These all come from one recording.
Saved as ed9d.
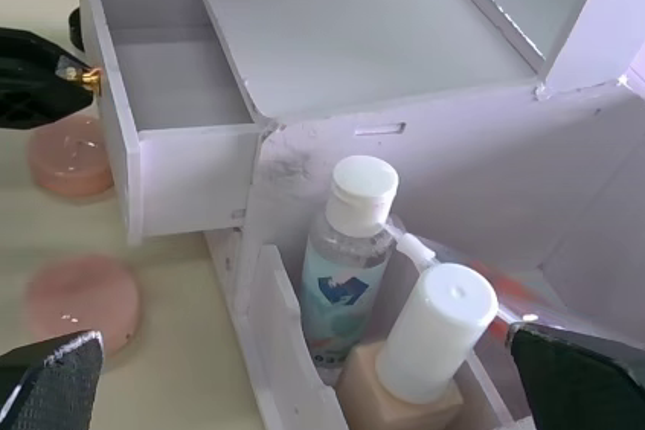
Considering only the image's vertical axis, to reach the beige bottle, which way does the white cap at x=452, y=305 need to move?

down

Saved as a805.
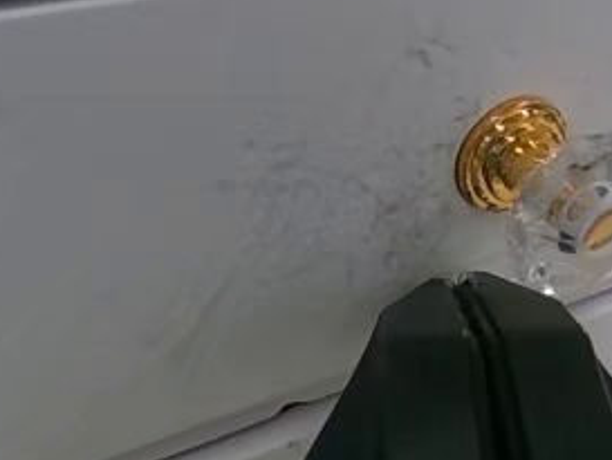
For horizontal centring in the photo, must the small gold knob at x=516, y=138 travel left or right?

left

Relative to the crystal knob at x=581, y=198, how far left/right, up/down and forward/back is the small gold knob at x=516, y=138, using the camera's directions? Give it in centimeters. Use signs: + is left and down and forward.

(0.7, -0.6, 0.1)

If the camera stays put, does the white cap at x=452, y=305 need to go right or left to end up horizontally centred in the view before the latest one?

left

